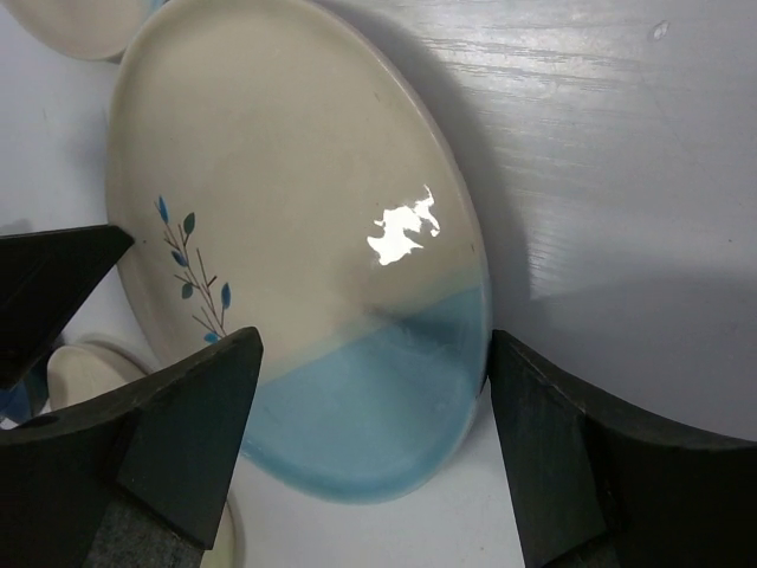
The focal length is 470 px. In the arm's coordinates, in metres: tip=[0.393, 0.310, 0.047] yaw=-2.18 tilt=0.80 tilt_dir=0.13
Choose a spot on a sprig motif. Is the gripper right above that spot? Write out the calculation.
Sprig motif: at (225, 295)
Going straight down, the gripper lands at: (396, 324)
Offset right in the image: about -0.091 m
Offset up in the image: about -0.006 m (as if seen from straight overhead; perspective puts the point's pixel above the landing spot)
Image right, in the arm's axes = (cos(yaw), sin(yaw)) = (cos(-2.18), sin(-2.18)) = (-0.572, -0.820)
Image up, in the arm's axes = (-sin(yaw), cos(yaw)) = (0.820, -0.572)
Move = offset right * image right + offset up * image up = -0.091 * (-0.572, -0.820) + (-0.006) * (0.820, -0.572) = (0.047, 0.078) m
Target = tip + move = (0.393, 0.310) + (0.047, 0.078) = (0.440, 0.388) m
Length of the move = sqrt(0.047^2 + 0.078^2) = 0.091 m
Lined up (within 0.02 m)? 0.091 >= 0.02, so no
